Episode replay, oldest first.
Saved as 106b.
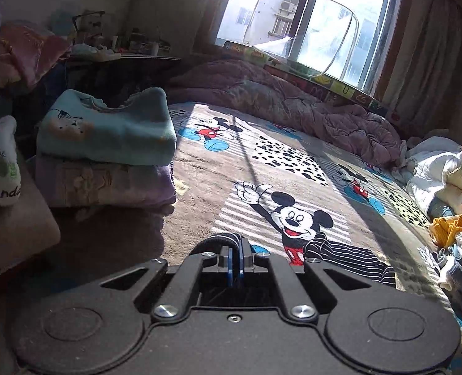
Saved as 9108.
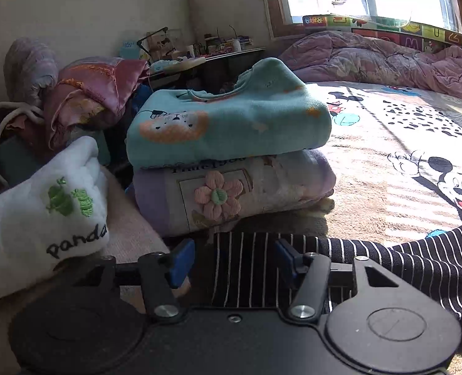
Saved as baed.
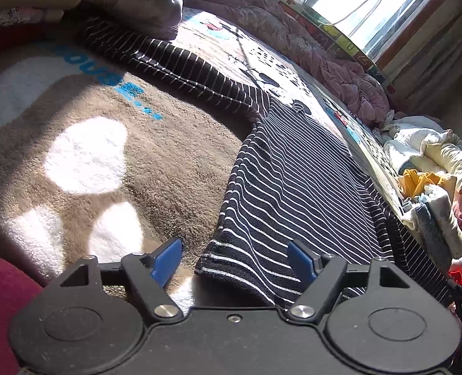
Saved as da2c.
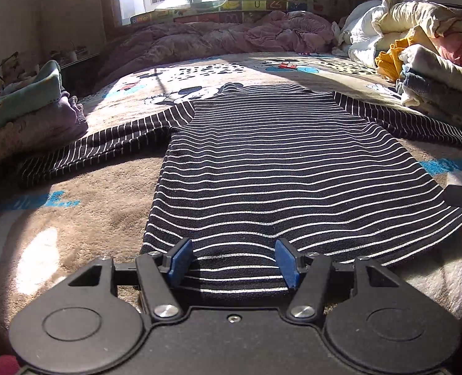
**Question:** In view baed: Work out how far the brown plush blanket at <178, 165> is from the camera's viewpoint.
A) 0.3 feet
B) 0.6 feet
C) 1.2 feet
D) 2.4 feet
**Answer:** B) 0.6 feet

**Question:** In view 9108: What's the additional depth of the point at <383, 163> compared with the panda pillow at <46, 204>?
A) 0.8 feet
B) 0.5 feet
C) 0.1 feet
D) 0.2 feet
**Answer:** A) 0.8 feet

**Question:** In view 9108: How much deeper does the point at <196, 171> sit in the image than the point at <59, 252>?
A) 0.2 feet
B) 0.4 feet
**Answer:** B) 0.4 feet

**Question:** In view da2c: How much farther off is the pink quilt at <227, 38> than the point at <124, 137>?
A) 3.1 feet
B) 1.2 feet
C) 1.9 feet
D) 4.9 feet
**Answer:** A) 3.1 feet

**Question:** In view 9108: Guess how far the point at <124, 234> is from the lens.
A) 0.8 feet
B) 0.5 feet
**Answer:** B) 0.5 feet

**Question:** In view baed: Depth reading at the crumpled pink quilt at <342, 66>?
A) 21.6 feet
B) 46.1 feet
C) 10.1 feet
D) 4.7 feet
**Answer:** D) 4.7 feet

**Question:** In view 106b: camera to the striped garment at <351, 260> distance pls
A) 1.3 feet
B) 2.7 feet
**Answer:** A) 1.3 feet

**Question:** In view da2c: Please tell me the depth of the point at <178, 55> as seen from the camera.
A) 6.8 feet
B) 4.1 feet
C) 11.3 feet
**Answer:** B) 4.1 feet

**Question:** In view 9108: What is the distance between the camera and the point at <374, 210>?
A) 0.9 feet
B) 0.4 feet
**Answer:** A) 0.9 feet

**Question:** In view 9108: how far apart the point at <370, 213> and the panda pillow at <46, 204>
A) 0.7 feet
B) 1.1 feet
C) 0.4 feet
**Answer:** B) 1.1 feet

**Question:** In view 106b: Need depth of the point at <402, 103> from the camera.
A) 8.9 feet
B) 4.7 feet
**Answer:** B) 4.7 feet

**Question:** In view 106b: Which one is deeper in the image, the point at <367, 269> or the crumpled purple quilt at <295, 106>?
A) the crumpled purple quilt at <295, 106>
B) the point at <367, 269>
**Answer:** A) the crumpled purple quilt at <295, 106>

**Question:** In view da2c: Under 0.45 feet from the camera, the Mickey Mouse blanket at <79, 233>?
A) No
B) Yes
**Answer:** A) No

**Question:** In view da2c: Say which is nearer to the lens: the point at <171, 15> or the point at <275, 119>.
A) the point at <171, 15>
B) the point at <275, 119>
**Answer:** B) the point at <275, 119>

